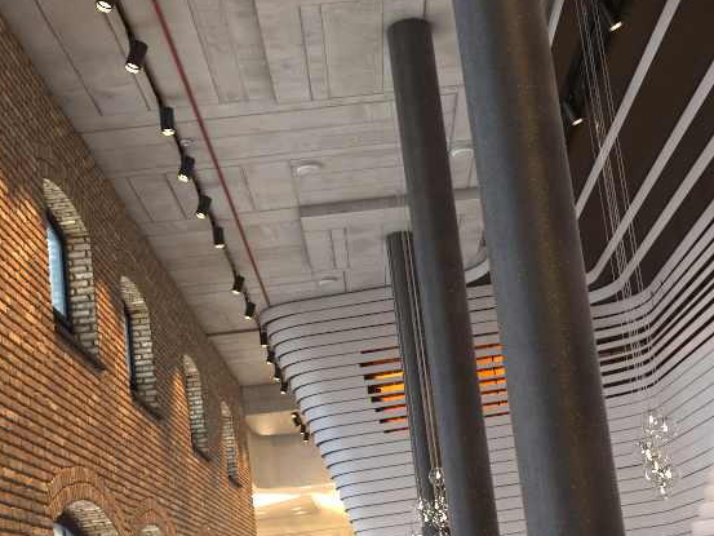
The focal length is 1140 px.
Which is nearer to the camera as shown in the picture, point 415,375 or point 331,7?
point 331,7

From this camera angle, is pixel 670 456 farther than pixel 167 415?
Yes

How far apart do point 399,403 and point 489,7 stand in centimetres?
1289

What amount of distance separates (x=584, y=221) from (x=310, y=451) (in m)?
16.9

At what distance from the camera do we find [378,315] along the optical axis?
1756cm

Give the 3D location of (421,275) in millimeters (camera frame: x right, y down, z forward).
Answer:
(515, 66, 9102)

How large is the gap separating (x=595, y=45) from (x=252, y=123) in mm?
3400

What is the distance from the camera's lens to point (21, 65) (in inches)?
379

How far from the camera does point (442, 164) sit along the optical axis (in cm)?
931

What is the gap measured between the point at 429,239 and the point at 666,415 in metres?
7.60

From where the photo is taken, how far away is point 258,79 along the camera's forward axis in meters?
10.7

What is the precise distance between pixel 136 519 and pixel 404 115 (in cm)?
504

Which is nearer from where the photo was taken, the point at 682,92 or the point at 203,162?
the point at 682,92

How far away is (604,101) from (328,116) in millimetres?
2745

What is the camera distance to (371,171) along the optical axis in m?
13.1

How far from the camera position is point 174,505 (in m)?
13.8

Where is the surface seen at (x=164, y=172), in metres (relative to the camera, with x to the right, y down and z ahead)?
(-2.05, -1.00, 12.49)

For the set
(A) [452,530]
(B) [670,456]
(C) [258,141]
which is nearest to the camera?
(A) [452,530]

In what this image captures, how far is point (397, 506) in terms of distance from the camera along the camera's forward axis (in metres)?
17.0

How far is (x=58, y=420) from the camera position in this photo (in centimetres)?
911

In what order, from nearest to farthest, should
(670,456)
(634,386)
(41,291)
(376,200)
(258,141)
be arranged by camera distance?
1. (41,291)
2. (258,141)
3. (376,200)
4. (670,456)
5. (634,386)

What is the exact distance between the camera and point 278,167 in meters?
12.7

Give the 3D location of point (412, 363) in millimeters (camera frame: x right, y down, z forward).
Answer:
(698, 1201, 14261)
